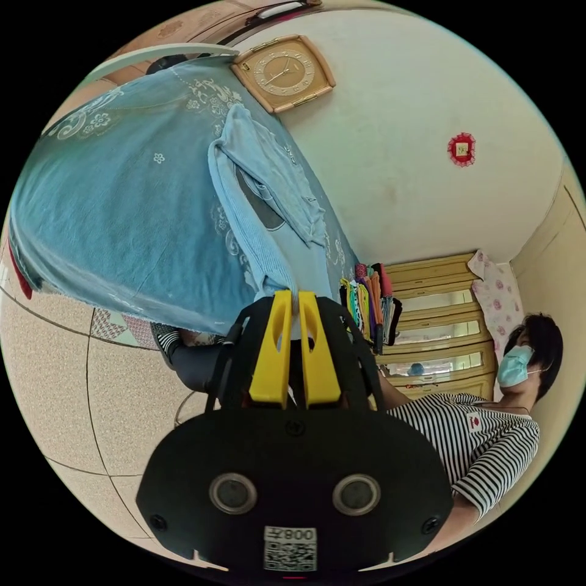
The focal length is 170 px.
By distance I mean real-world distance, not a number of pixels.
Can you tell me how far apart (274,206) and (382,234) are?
4.924 feet

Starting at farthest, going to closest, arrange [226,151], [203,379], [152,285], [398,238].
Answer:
[398,238], [203,379], [226,151], [152,285]

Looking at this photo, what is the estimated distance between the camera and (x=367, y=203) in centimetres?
123.9

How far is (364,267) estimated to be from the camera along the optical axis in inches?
71.59

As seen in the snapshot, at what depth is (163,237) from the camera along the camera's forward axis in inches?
8.22

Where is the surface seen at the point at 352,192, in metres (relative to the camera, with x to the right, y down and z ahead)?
(0.450, -0.821, 1.153)

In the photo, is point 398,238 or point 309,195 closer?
point 309,195

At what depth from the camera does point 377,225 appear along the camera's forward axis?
4.844 feet

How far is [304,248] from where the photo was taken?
68.1 cm

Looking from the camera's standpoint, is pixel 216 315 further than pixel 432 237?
No

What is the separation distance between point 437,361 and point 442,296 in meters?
0.783

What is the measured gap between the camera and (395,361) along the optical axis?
1.796 metres

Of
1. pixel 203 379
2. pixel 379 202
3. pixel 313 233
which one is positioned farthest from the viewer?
pixel 379 202

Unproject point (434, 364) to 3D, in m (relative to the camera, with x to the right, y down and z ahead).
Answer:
(1.640, 0.791, 1.525)

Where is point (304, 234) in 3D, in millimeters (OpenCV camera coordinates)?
(40, -257, 674)

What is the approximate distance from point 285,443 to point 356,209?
160.5 centimetres

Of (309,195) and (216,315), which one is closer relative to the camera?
(216,315)

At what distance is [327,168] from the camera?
97.0cm

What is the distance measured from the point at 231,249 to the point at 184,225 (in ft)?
0.378

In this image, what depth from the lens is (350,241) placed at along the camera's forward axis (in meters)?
1.760

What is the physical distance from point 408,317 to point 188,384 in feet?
7.350

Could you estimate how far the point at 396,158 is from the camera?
0.798 meters

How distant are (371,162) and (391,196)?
1.243ft
